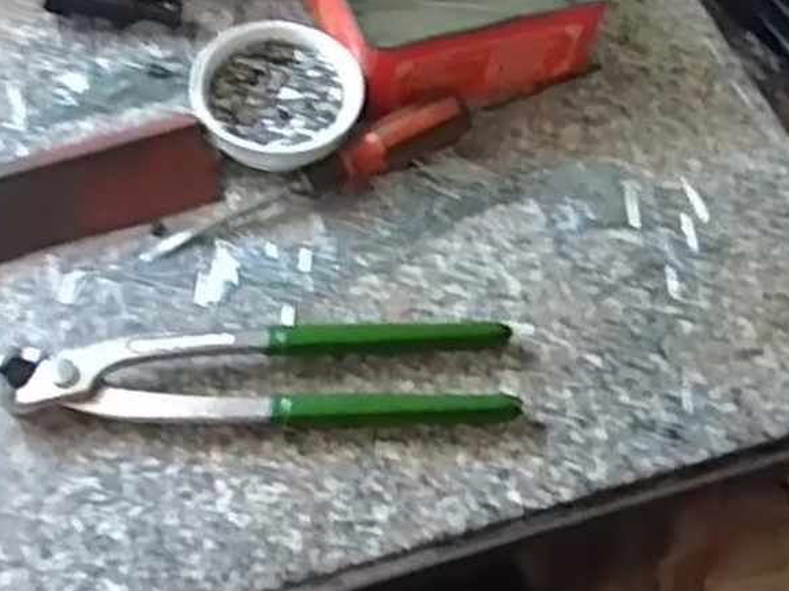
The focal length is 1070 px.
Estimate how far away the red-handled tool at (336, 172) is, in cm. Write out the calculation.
Edge pixels: (138, 258), (465, 108)
Real size across the line of sight ≈ 15.5 cm
Size in pixels = sqrt((465 - 138)^2 + (258 - 108)^2) = 360 px
Distance from the camera = focal length * real size / size in pixels = 1070 * 15.5 / 360 = 46.1 cm
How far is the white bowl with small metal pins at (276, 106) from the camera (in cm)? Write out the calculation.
Edge pixels: (188, 95), (365, 95)
Real size across the line of sight ≈ 7.9 cm
Size in pixels = 365 - 188 = 177 px
Distance from the camera = focal length * real size / size in pixels = 1070 * 7.9 / 177 = 47.8 cm
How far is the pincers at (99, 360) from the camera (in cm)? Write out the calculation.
Edge pixels: (9, 406), (513, 396)
Real size across the line of sight ≈ 19.6 cm
Size in pixels = sqrt((513 - 9)^2 + (406 - 396)^2) = 504 px
Distance from the camera = focal length * real size / size in pixels = 1070 * 19.6 / 504 = 41.6 cm
